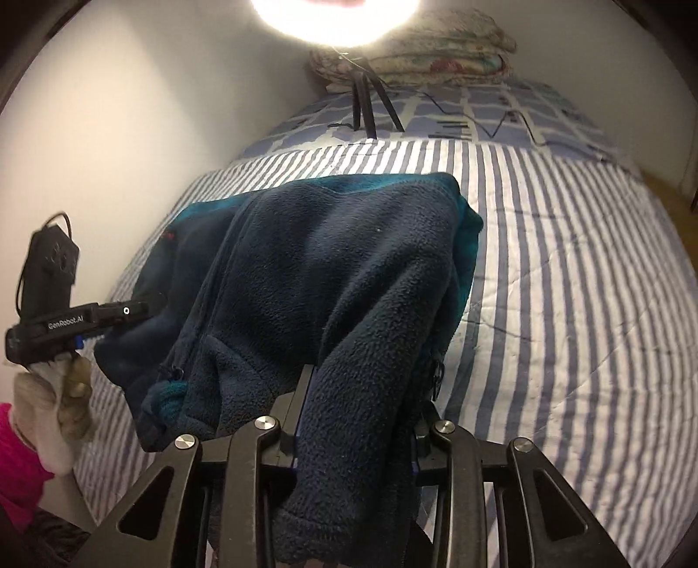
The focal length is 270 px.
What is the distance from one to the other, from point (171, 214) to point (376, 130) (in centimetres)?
45.9

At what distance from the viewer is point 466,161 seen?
327 mm

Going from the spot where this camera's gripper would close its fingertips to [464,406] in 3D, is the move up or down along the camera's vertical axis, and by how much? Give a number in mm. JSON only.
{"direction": "down", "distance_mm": 36}

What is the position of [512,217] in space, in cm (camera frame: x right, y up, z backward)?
(18.5, 9.1, -24.9)

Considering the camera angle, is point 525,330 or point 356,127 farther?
point 356,127

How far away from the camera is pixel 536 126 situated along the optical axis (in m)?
0.388

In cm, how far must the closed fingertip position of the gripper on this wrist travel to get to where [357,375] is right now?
5.6

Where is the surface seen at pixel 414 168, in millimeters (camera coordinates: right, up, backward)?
(95, 180, -337)

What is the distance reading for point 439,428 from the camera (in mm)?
72

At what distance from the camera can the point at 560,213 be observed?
0.772 ft

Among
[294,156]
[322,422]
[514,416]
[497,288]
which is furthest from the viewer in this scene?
[294,156]

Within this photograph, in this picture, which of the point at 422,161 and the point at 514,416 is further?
the point at 422,161

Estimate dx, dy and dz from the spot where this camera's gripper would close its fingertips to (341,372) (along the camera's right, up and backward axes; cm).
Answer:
(-0.2, 1.5, 5.3)

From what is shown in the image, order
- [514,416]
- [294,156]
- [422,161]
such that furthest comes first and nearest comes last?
[294,156], [422,161], [514,416]

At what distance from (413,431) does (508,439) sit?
0.119m

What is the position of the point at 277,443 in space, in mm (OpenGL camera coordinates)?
(-20, -43, -71)

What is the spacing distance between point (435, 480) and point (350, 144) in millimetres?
485

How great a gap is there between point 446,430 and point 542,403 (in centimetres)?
13.6

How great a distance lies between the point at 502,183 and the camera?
285 millimetres

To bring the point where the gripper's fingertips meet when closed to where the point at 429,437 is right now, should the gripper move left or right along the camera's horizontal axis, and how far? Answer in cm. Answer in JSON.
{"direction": "right", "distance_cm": 2.5}

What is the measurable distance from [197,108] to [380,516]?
32.92 inches

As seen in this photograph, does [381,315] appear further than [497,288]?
No

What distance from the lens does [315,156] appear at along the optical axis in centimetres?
42.6

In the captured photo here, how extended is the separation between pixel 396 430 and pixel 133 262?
1.783 ft

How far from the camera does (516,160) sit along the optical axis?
31.0 cm

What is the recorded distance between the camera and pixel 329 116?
59.4 centimetres

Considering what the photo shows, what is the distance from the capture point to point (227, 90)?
56.4 centimetres
